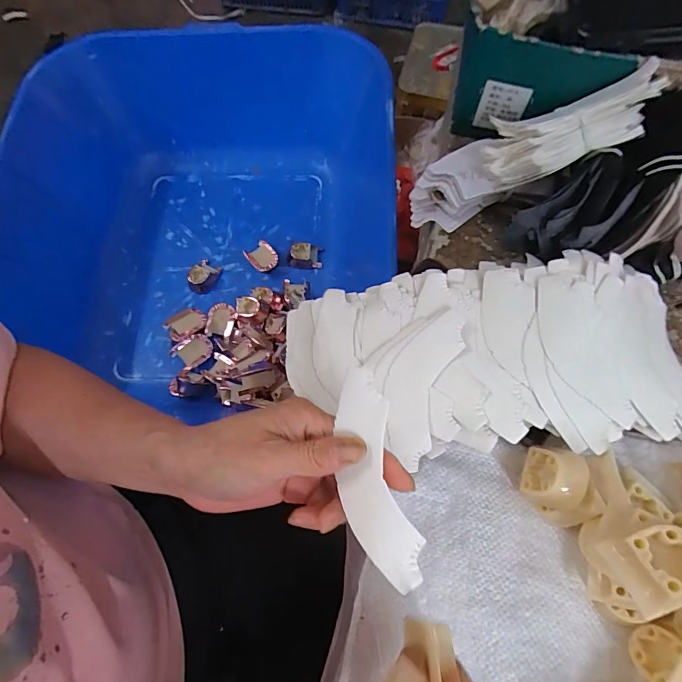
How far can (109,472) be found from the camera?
255mm

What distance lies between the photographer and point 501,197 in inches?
14.84

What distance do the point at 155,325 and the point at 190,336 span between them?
7.8cm

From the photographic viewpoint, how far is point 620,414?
0.277 m

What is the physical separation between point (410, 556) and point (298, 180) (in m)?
0.657

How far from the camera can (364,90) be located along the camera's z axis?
60.7 cm

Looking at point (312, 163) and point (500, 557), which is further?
point (312, 163)

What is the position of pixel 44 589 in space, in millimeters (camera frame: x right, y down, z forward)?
(-161, 136, 217)

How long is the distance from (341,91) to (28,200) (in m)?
0.499

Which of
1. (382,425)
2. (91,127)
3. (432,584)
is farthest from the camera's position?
(91,127)

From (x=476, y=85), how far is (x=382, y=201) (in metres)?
0.260

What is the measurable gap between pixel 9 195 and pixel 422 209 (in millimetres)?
615

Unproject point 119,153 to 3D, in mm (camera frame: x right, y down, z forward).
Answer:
(-356, -299, 680)

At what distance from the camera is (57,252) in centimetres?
65.4

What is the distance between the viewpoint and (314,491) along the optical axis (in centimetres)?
25.2

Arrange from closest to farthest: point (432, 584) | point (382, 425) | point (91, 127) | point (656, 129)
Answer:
1. point (382, 425)
2. point (432, 584)
3. point (656, 129)
4. point (91, 127)

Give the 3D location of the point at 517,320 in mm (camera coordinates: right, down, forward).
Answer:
(128, -14, 295)

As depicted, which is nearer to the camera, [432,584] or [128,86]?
[432,584]

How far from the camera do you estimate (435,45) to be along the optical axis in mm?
1007

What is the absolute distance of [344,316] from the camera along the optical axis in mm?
320

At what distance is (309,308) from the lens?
0.331m

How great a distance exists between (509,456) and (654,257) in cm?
21.5

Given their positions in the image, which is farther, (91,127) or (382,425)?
(91,127)
